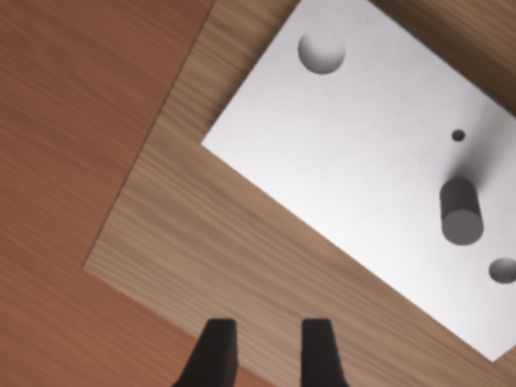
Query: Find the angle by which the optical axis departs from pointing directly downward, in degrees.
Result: Approx. 31 deg.
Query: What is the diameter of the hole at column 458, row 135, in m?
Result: Approx. 0.006 m.
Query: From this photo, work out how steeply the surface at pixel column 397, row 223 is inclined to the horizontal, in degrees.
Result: Approx. 0 deg.
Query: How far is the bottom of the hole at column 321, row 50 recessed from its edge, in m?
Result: Approx. 0.004 m.
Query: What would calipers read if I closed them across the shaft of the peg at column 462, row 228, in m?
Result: Approx. 0.016 m.
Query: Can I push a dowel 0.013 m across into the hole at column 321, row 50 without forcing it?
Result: Yes.
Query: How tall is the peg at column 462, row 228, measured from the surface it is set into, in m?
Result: Approx. 0.030 m.
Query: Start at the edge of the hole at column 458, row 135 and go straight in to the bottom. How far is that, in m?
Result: Approx. 0.007 m.
